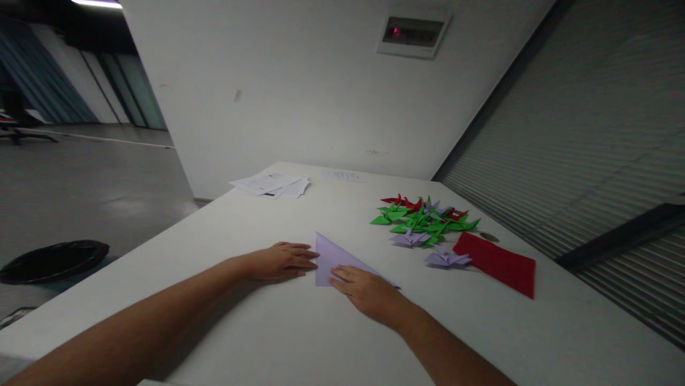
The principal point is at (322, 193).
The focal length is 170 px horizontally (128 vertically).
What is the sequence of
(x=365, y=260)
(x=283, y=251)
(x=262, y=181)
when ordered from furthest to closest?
(x=262, y=181), (x=365, y=260), (x=283, y=251)

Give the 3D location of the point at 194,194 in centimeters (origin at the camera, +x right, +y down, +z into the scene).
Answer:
(-111.6, 1.1, 147.6)

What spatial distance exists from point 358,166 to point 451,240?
82.3 cm

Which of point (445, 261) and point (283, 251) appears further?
point (445, 261)

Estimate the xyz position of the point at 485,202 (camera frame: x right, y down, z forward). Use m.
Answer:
(0.810, 0.059, 0.841)

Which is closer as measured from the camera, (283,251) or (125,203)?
(283,251)

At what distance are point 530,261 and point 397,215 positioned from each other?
1.263ft

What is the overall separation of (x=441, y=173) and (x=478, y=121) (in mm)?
426

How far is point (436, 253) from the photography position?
0.477 m

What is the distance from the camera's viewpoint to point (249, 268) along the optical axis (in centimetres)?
31.8

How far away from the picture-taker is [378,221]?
0.608 m

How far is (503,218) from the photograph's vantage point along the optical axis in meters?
0.747

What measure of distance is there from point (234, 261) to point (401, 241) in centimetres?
45.4

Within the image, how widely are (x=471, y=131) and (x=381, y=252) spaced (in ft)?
3.745

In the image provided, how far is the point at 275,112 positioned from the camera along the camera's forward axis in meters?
1.146

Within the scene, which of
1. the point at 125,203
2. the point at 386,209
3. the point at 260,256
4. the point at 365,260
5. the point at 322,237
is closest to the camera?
the point at 260,256

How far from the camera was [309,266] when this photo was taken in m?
0.397

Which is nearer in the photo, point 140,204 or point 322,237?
point 322,237

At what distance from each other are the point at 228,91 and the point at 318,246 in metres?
1.279

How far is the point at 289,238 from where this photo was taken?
0.475 meters

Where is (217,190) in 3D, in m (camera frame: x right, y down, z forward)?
(-0.900, -0.032, 1.453)

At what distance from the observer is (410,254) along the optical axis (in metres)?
0.479

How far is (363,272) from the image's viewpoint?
0.366 metres
